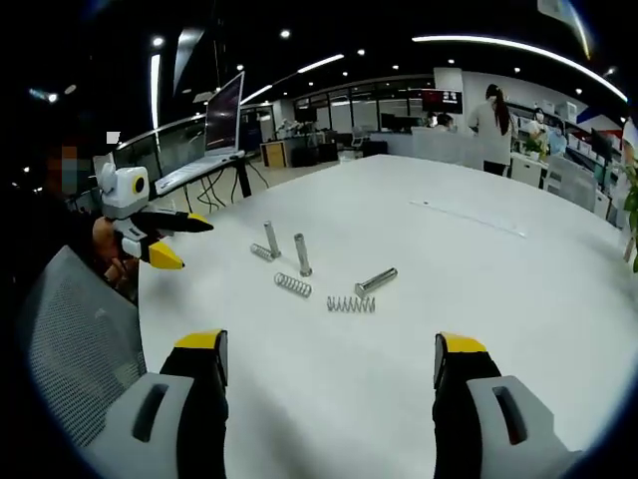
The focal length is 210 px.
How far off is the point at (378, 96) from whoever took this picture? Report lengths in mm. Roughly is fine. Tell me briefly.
It's 4603 mm away.
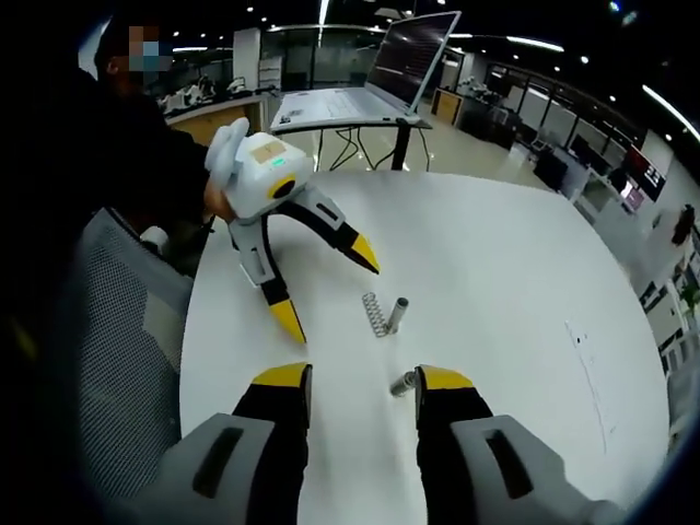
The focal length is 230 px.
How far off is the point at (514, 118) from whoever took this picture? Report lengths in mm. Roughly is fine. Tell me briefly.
It's 3408 mm away.
